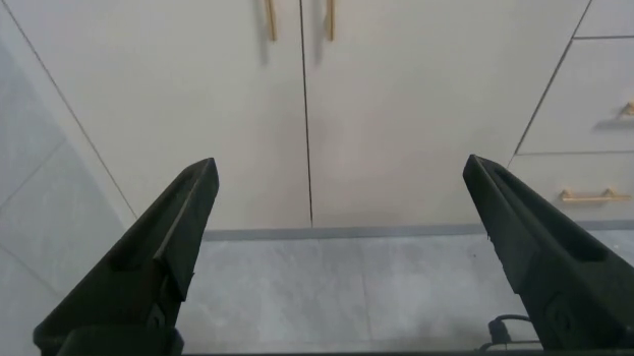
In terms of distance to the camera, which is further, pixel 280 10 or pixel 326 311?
pixel 326 311

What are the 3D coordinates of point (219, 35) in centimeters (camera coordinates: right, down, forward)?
(-13.4, -19.7, 45.6)

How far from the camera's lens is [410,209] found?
0.72 meters

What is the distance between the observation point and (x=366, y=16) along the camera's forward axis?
1.460ft

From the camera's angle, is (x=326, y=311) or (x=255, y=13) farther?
(x=326, y=311)

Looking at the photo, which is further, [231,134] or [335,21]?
[231,134]

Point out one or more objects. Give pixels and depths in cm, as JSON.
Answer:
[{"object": "cabinet doors", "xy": [298, 99], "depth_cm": 52.9}]

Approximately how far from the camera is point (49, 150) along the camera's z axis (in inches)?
20.87

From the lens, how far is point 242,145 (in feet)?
1.93

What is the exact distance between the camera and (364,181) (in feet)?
2.17

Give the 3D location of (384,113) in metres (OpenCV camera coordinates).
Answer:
(0.112, -0.108, 0.553)

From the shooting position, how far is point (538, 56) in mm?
493

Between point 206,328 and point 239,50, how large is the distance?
0.56 metres

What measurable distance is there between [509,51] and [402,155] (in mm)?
231

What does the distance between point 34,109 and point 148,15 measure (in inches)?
9.64

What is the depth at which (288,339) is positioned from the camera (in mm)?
678

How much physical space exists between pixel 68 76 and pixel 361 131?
0.46 metres

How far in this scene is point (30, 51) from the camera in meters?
0.47
